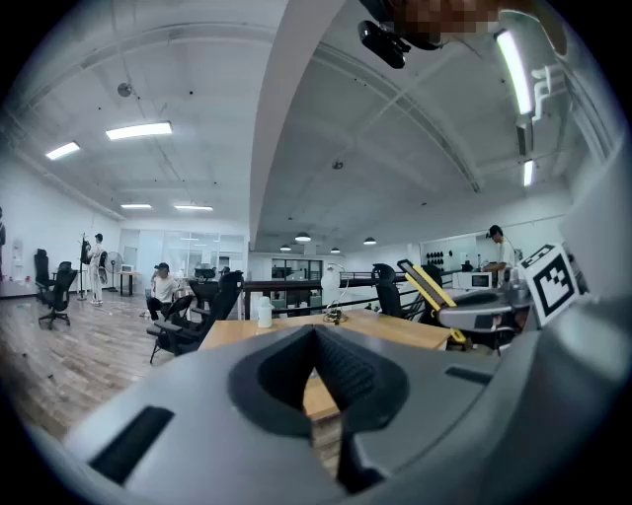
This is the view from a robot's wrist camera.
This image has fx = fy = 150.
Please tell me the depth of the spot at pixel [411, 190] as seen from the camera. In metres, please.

Around 3.617 m.

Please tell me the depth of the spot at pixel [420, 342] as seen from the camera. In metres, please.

Around 0.550 m.

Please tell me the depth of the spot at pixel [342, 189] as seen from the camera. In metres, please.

Around 3.814 m.

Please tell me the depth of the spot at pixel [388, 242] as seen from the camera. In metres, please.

Around 6.419 m.

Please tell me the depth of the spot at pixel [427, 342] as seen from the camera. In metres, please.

Around 0.537 m.

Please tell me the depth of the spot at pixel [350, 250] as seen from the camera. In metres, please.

Around 7.292 m.

